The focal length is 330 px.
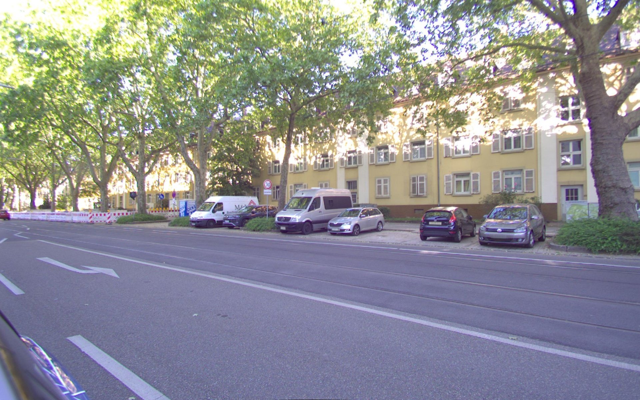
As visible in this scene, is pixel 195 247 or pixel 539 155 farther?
pixel 539 155

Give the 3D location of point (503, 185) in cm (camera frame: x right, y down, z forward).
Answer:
(1369, -94, 2416)

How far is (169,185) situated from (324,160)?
100 ft

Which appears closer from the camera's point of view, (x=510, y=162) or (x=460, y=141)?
(x=510, y=162)

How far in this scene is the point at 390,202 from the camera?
29.7 meters

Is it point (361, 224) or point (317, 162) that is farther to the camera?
point (317, 162)

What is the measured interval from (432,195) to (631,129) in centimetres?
1592

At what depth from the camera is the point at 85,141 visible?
143 feet

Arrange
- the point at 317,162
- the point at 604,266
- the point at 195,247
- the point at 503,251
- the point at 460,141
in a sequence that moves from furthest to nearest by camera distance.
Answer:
the point at 317,162 → the point at 460,141 → the point at 195,247 → the point at 503,251 → the point at 604,266

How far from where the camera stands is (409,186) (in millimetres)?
28579

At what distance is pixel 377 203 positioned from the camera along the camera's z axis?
3048cm

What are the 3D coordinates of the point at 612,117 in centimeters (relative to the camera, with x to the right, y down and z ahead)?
(1044, -279, 1168)

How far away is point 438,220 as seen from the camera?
14.1 m

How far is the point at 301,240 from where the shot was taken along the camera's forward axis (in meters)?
15.5

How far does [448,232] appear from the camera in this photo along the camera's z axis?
544 inches

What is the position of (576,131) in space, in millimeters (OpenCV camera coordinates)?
(16902, -4215, 21470)

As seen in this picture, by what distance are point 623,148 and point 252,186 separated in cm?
3500

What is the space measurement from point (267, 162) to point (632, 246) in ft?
111

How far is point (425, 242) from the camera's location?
14317 mm

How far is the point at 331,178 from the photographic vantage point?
33869 millimetres

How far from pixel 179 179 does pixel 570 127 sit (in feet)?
157

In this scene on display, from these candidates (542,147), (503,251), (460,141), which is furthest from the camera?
(460,141)

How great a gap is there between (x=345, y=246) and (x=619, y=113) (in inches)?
423
